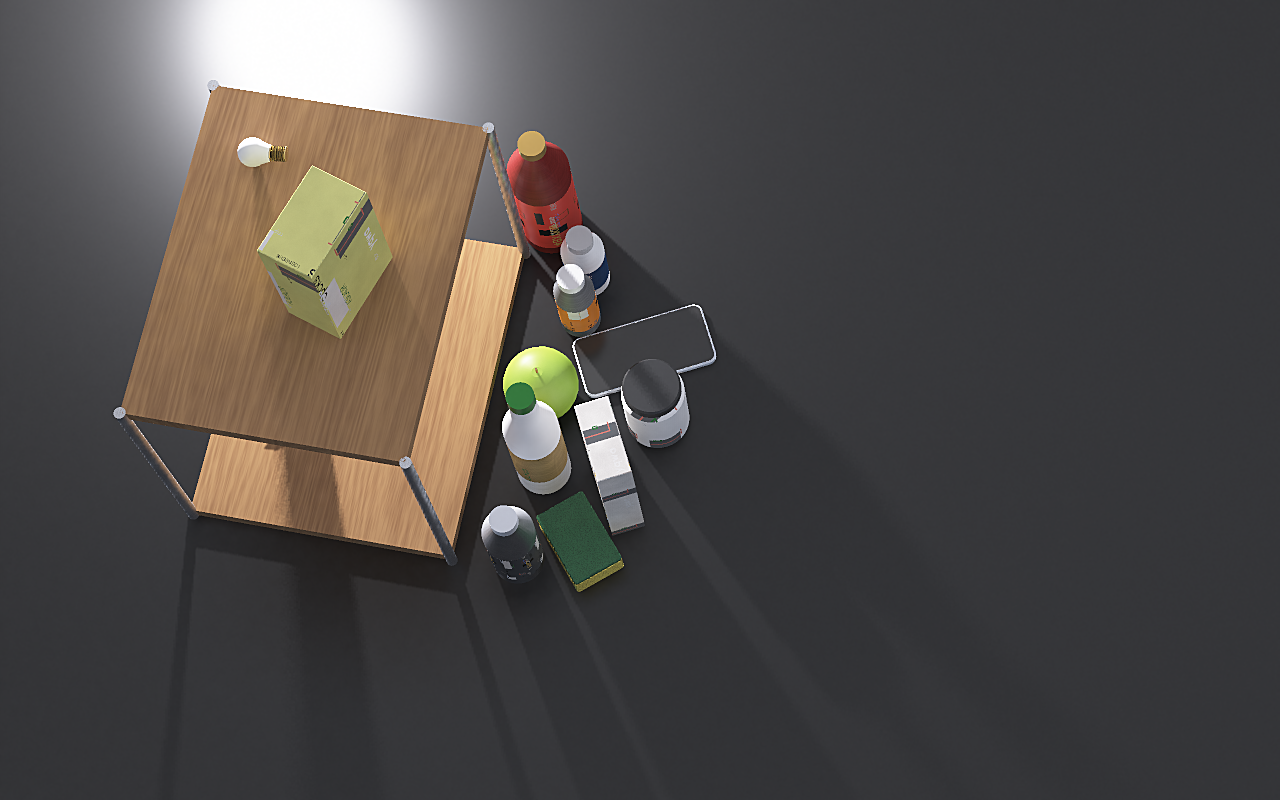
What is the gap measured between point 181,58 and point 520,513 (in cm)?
75.5

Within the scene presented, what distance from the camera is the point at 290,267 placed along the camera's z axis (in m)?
2.672

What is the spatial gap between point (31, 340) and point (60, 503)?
203 millimetres

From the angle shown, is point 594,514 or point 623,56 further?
point 623,56

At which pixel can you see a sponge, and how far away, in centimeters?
(580, 541), 303.0 centimeters

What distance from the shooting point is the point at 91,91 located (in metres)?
3.307

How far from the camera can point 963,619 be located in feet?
9.847

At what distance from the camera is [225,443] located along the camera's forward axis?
312.0 centimetres

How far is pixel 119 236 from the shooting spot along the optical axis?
3.238 metres

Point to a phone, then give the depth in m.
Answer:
[642,342], 3.133 m

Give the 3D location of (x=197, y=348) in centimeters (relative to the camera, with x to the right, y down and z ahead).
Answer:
(-44.6, -5.2, 282.2)

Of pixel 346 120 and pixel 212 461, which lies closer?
pixel 346 120

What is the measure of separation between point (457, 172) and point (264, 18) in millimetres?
568

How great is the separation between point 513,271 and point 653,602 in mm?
419

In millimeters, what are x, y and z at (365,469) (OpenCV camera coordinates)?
(-304, 77, 3097)

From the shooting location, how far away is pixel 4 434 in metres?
3.163

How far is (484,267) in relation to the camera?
317.0 cm

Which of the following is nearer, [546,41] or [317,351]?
[317,351]

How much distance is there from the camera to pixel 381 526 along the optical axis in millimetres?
3072
